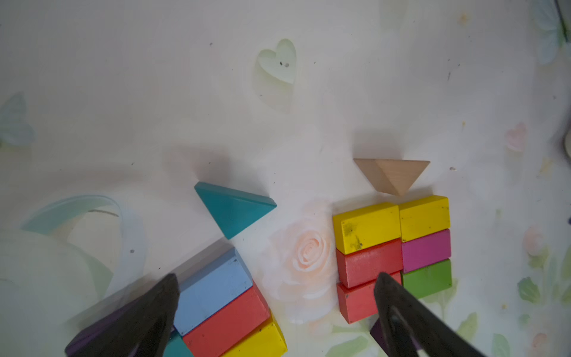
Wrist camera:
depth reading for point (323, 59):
18 cm
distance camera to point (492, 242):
25 cm
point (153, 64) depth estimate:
15 cm
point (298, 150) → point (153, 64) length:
13 cm
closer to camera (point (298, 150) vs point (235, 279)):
point (235, 279)
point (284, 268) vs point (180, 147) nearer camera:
point (180, 147)
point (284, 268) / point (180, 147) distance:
13 cm
